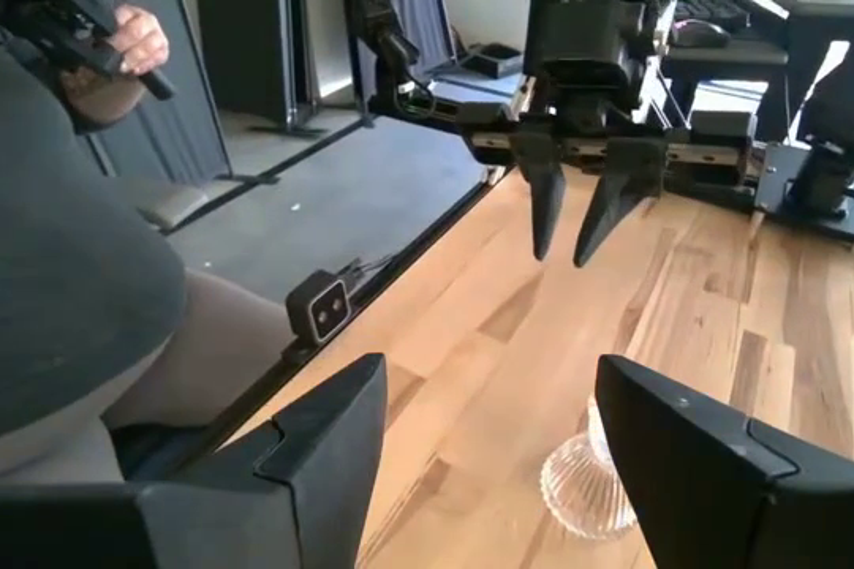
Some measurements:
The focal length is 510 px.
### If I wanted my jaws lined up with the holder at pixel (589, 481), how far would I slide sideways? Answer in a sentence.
Relative to the jaws, the side-to-side position of the holder at pixel (589, 481) is 8 cm right.

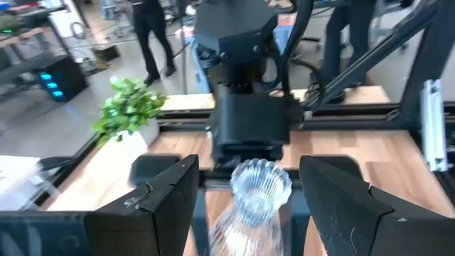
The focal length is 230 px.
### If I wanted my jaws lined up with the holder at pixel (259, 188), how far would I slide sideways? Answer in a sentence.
Relative to the jaws, the side-to-side position of the holder at pixel (259, 188) is 1 cm right.

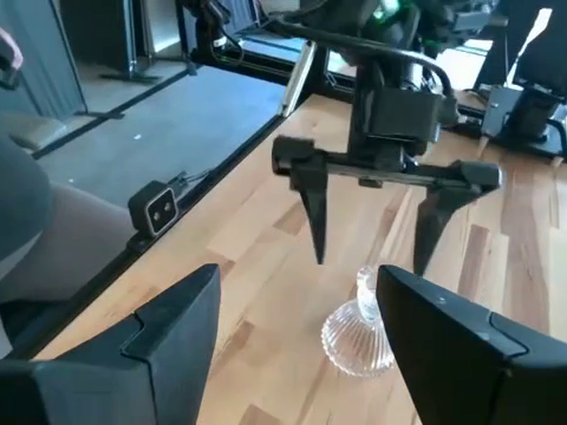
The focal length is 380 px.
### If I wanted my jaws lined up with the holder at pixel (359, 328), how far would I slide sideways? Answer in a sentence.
Relative to the jaws, the side-to-side position of the holder at pixel (359, 328) is 7 cm right.

